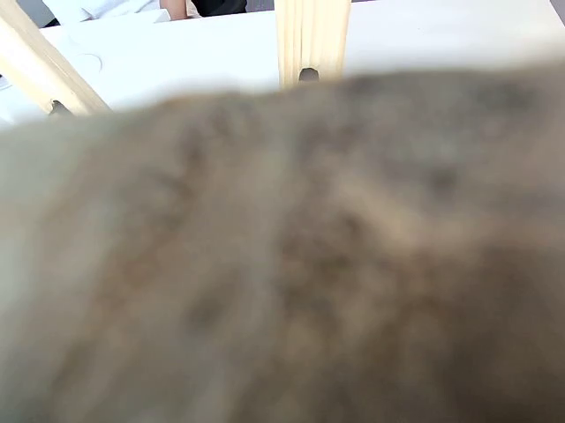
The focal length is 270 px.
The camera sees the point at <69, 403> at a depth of 5.0 cm.
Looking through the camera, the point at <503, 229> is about 6.4 cm away.
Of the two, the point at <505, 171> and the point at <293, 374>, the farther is the point at <505, 171>.
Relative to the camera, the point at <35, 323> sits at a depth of 6.0 cm.
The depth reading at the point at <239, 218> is 7.4 cm.
